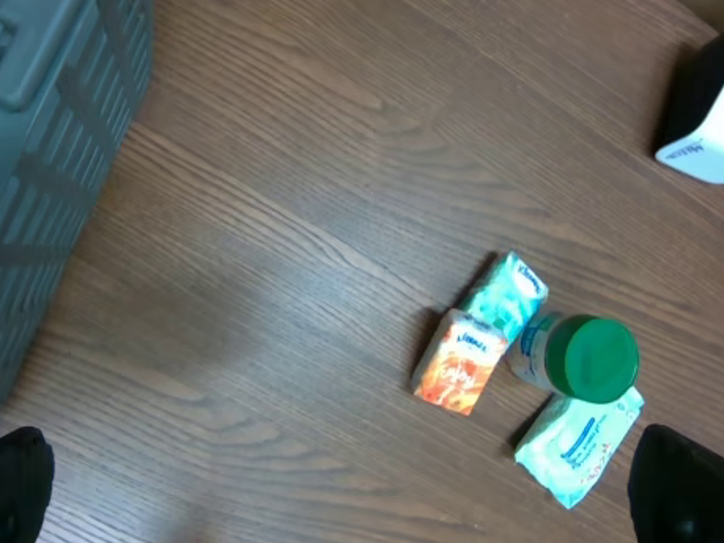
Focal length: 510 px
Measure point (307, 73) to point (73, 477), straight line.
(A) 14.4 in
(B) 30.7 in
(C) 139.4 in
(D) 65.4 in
(A) 14.4 in
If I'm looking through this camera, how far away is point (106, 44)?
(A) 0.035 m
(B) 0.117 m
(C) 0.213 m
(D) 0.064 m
(C) 0.213 m
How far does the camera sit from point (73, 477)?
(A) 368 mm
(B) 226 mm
(A) 368 mm
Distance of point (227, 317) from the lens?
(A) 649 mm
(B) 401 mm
(B) 401 mm
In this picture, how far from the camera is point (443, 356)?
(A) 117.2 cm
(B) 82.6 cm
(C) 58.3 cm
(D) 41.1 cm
(D) 41.1 cm
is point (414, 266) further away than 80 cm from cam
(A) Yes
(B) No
(B) No
